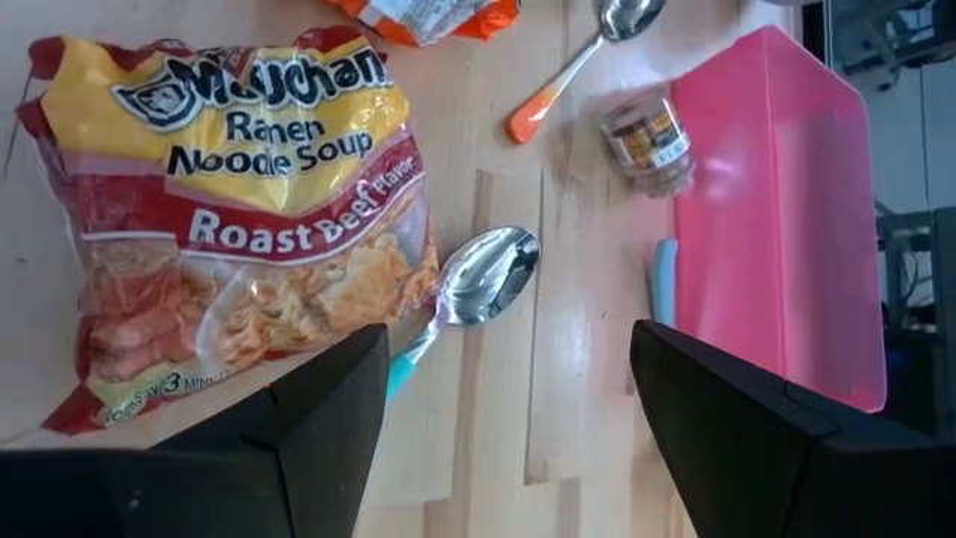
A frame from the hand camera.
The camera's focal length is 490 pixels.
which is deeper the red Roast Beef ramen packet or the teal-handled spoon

The teal-handled spoon

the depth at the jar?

Approximately 277 millimetres

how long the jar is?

Approximately 59 millimetres

